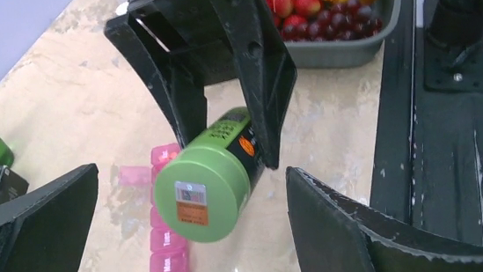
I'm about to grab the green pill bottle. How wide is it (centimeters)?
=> 4.5
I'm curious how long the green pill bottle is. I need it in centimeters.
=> 7.3
